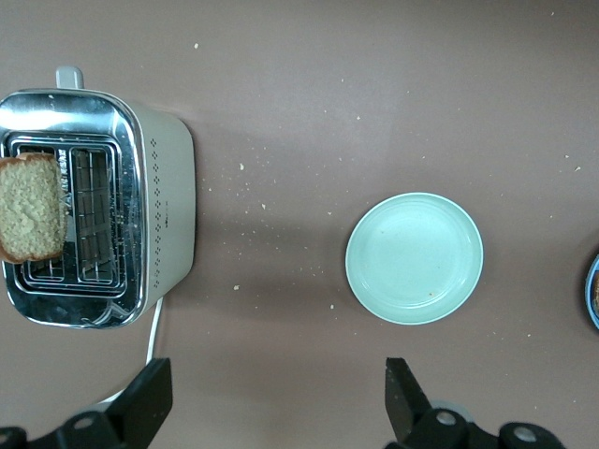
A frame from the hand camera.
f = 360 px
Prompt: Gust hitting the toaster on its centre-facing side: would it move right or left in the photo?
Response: left

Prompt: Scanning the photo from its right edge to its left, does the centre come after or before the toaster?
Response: before

